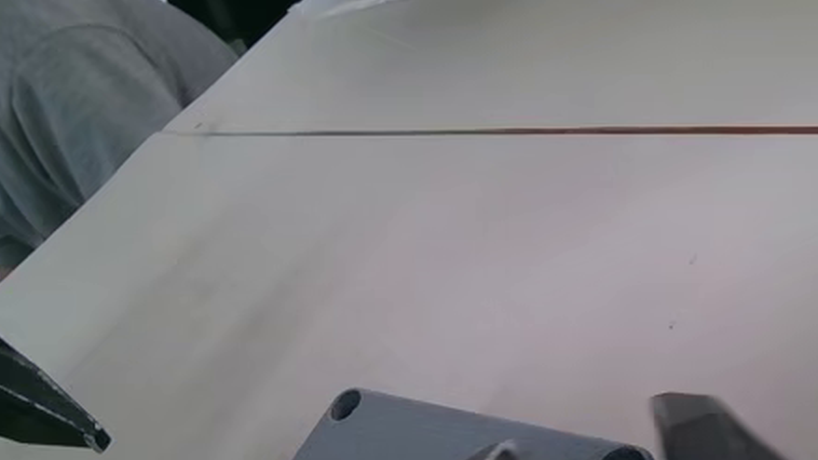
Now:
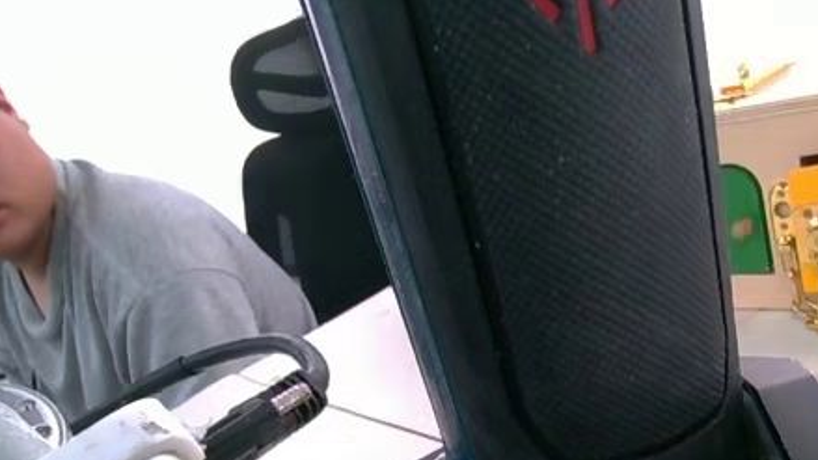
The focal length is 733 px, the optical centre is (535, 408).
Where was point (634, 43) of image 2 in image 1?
moved
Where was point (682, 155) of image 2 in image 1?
moved
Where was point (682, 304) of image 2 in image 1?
out of view
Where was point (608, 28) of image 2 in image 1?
moved
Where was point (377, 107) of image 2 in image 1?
moved
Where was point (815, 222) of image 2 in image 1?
out of view
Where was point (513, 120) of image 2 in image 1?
moved
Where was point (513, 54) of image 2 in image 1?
moved
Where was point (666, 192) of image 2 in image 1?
out of view
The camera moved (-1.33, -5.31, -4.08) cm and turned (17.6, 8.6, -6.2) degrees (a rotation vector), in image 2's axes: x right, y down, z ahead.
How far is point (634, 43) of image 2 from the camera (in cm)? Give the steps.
Match in image 1: it moved, so can't triangulate
Depth ≈ 5.9 cm
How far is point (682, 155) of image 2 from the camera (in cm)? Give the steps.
Match in image 1: it moved, so can't triangulate
Depth ≈ 6.4 cm
